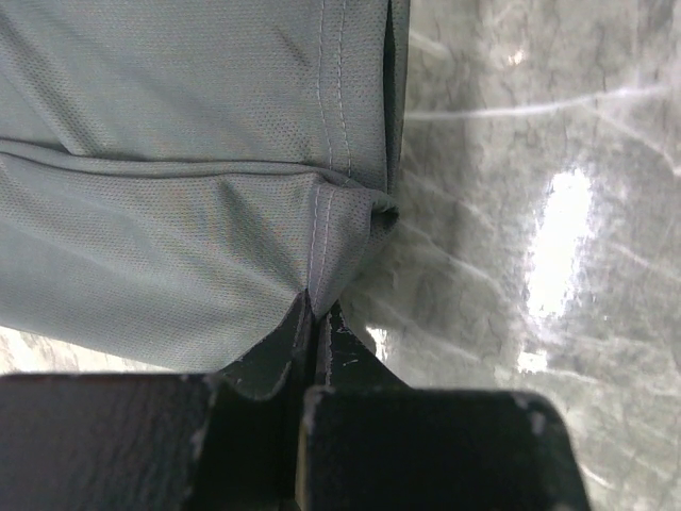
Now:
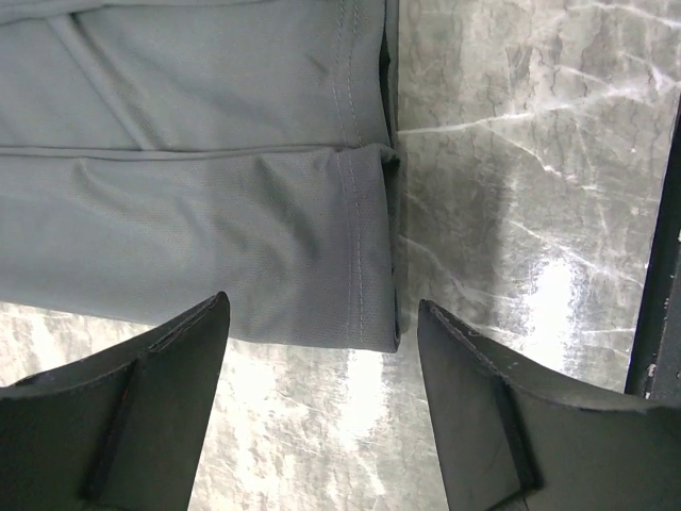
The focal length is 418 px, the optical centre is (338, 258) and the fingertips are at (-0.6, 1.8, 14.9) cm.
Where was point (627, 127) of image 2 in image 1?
out of view
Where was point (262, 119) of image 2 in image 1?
[221, 122]
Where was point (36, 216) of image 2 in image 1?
out of view
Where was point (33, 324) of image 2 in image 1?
[9, 337]
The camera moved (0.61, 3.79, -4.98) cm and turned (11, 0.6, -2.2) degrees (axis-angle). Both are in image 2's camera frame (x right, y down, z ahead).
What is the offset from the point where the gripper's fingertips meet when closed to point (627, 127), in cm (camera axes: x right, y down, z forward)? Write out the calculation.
Match in image 1: out of view, so can't triangulate
Depth ≈ 15.2 cm
Right of the camera = (x − centre x) × depth ÷ focal length = (627 − 338) × 15.2 ÷ 418 = 10.5 cm
Down from the camera = (y − centre y) × depth ÷ focal length = (127 − 258) × 15.2 ÷ 418 = -4.8 cm
From the fingertips = (right, down, depth) − fingertips = (10.5, -4.8, 15.2) − (-0.6, 1.8, 14.9) = (11.1, -6.6, 0.3) cm
If I closed now, would that point be between the fingertips? no
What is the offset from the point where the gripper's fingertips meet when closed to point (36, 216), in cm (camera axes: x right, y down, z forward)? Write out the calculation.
Match in image 1: out of view, so can't triangulate
Depth ≈ 24.0 cm
Right of the camera ≈ -17.6 cm
Down from the camera ≈ -2.4 cm
From the fingertips = (right, down, depth) − fingertips = (-17.6, -2.4, 24.0) − (-0.6, 1.8, 14.9) = (-17.0, -4.2, 9.1) cm
If I closed now, would that point be between the fingertips? no
